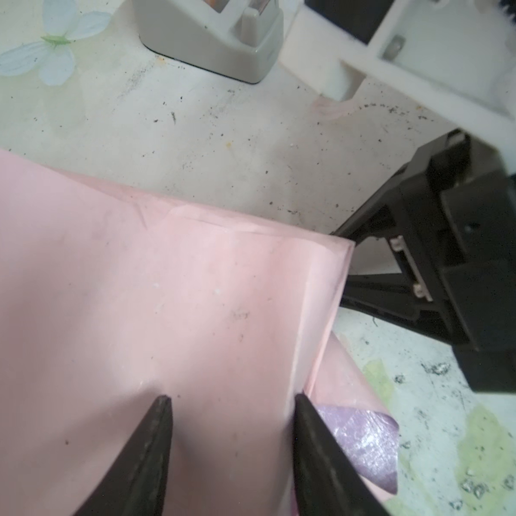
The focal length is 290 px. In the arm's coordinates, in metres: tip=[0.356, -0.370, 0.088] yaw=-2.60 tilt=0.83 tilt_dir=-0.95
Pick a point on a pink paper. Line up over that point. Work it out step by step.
Pink paper: at (35, 298)
Spot straight below the gripper: (230, 416)
Gap right in the image ≈ -0.074 m
Gap up in the image ≈ 0.039 m
Image right, in the arm's axes = (cos(yaw), sin(yaw)) = (cos(-2.60), sin(-2.60)) = (-0.857, -0.516)
Image up, in the arm's axes = (-sin(yaw), cos(yaw)) = (0.516, -0.857)
Move = gap right * image right + gap up * image up = -0.074 * (-0.857, -0.516) + 0.039 * (0.516, -0.857) = (0.084, 0.005) m
New position = tip + move = (0.356, -0.370) + (0.084, 0.005) = (0.440, -0.365) m
Length of the move = sqrt(0.084^2 + 0.005^2) = 0.084 m
Lined up before moving (within 0.02 m)? 0.084 >= 0.02, so no
